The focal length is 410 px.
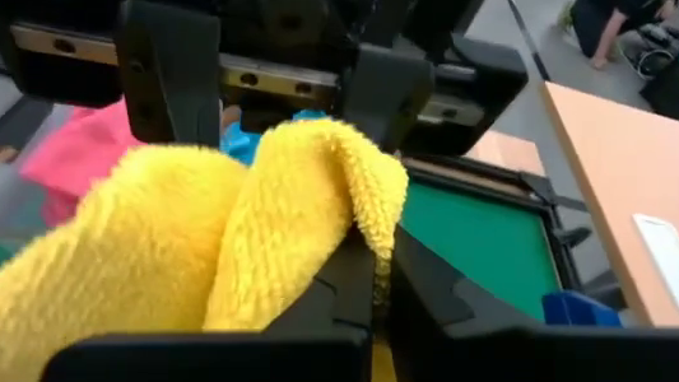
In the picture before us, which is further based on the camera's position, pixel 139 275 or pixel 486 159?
pixel 486 159

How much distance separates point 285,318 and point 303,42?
106mm

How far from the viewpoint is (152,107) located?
0.14 meters

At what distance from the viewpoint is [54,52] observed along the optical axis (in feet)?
0.43

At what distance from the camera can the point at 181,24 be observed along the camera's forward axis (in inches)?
4.80

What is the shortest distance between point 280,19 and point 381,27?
0.116 ft

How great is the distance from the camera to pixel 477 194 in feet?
2.28

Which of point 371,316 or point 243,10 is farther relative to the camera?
point 243,10

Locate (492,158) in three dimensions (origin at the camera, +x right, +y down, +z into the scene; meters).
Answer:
(0.281, -0.060, 0.766)

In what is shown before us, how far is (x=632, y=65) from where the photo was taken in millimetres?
3470

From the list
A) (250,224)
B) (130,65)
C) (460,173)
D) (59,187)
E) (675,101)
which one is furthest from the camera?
(675,101)

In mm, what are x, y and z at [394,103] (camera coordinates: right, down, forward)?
(19, -31, 145)

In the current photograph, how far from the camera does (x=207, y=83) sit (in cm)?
13.4

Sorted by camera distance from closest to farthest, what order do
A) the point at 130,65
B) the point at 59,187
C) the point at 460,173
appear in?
the point at 130,65 → the point at 59,187 → the point at 460,173

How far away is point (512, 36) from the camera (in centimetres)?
319.7

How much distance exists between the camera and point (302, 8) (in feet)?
0.43

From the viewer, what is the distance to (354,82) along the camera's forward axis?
14.3 centimetres

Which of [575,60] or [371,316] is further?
[575,60]

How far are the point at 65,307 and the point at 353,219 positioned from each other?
0.06 m

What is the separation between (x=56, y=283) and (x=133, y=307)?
0.01m

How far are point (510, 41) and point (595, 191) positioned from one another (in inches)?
108.37

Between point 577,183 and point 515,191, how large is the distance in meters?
0.18

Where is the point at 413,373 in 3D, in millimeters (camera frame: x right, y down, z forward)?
(13, 33, 75)
